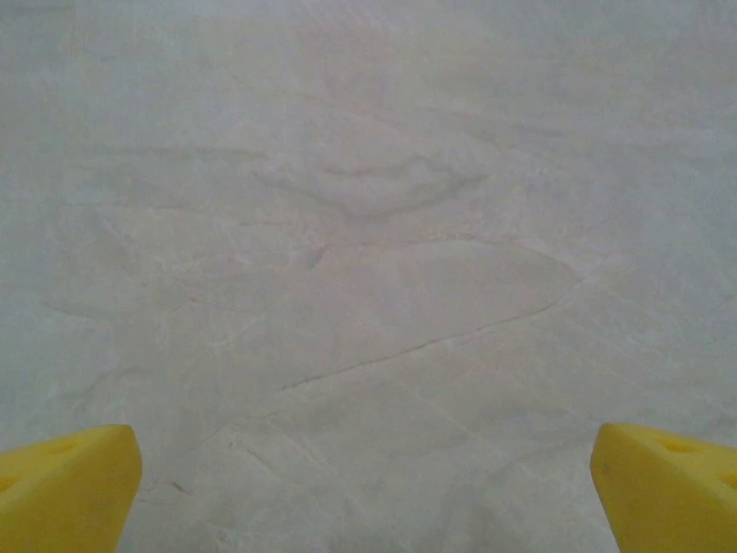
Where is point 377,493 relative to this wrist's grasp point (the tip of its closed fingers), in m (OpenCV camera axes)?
(0.004, 0.027, 0.038)

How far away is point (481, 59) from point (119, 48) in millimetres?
205

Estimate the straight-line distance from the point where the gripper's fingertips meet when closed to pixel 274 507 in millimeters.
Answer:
53

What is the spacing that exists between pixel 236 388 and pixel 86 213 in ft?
0.341

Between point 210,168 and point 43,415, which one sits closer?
point 43,415

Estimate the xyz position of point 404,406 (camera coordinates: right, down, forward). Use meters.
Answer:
(0.014, 0.041, 0.145)

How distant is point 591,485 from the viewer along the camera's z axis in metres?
0.133

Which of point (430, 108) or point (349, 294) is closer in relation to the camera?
point (349, 294)

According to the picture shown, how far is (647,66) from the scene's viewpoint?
0.838 feet

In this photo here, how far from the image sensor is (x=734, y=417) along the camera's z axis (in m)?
0.145

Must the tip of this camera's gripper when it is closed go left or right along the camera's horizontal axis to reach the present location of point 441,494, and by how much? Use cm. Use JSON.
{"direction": "right", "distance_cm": 2.2}

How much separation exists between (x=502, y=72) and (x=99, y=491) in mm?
259

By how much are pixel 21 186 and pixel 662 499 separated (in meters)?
0.242

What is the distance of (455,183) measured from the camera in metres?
0.200

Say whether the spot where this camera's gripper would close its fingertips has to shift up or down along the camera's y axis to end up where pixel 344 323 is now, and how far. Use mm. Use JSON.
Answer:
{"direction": "up", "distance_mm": 19}

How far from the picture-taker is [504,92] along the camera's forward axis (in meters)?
0.237

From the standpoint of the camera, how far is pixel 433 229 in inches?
7.28

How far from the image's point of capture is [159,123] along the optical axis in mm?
218

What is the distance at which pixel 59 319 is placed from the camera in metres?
0.159

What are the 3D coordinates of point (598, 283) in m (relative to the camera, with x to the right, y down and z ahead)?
(0.091, 0.002, 0.172)

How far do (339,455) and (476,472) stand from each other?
4.1 cm

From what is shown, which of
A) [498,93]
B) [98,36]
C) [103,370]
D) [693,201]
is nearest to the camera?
[103,370]

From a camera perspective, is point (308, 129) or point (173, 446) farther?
point (308, 129)

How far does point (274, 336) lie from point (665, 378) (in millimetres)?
134

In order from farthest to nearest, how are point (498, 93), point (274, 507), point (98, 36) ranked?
1. point (98, 36)
2. point (498, 93)
3. point (274, 507)

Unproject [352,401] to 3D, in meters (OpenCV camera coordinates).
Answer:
(-0.003, 0.040, 0.145)

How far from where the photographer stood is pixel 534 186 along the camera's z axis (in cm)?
20.0
